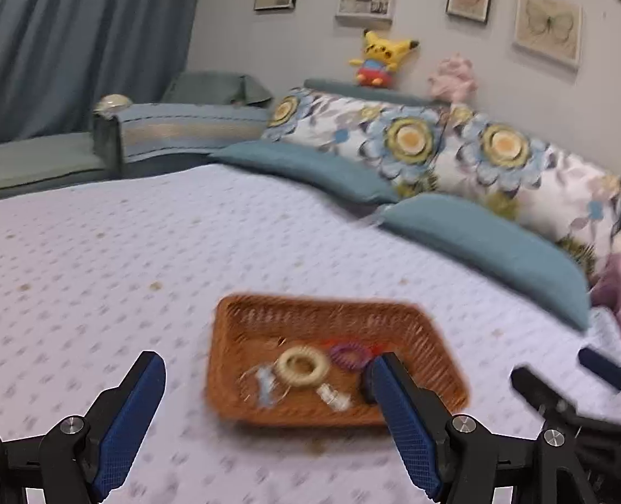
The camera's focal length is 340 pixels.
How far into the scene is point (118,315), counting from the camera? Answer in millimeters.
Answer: Around 409 mm
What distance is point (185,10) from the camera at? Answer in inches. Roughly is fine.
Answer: Around 74 in
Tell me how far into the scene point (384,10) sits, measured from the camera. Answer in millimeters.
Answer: Around 1211 mm
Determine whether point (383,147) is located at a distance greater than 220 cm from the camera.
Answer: No
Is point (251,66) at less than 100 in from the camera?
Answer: Yes
